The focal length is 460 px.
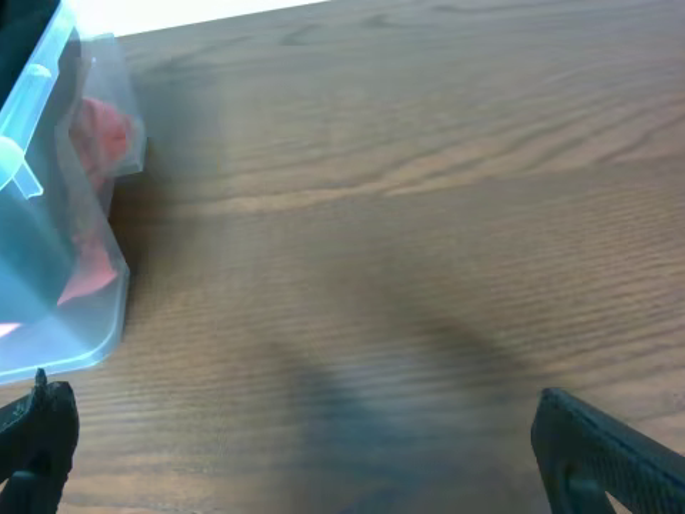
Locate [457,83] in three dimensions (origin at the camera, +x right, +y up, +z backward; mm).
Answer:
(95, 146, -396)

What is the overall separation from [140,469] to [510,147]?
30.5cm

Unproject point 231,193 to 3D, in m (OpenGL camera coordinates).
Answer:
(-0.080, 0.046, -0.330)

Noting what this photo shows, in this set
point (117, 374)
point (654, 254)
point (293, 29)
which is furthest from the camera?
point (293, 29)

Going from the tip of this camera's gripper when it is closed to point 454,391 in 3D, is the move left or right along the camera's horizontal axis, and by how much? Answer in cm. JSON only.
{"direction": "right", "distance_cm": 6.1}

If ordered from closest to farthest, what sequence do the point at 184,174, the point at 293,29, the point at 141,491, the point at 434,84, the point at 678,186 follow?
the point at 141,491 < the point at 678,186 < the point at 184,174 < the point at 434,84 < the point at 293,29

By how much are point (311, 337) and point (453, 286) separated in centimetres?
8.4

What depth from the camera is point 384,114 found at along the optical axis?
0.38 meters

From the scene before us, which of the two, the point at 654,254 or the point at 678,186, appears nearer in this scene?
the point at 654,254

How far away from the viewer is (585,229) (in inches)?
11.19

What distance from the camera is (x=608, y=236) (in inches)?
11.01

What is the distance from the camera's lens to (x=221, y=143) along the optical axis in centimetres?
37.0

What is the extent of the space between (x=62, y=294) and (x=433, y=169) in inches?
9.55

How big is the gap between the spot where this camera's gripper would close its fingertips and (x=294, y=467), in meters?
0.13

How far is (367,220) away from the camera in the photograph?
0.30 meters

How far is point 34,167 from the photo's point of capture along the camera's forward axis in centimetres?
16.8

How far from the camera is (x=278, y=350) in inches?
9.65

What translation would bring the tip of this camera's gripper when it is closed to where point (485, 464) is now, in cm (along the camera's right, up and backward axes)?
(6.9, -5.5, -10.9)

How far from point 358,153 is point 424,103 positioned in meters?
0.08

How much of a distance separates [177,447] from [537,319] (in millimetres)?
191

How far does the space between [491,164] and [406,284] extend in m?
0.12

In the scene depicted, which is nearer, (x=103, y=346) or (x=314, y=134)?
(x=103, y=346)

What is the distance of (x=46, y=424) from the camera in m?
0.08

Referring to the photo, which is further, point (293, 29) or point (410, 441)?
point (293, 29)

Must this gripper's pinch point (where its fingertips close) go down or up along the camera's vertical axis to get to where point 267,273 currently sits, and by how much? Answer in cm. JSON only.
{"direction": "up", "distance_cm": 2.5}

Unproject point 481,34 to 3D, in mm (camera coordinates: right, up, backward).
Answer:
(131, 210, -447)

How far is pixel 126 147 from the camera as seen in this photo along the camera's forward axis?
34.5cm
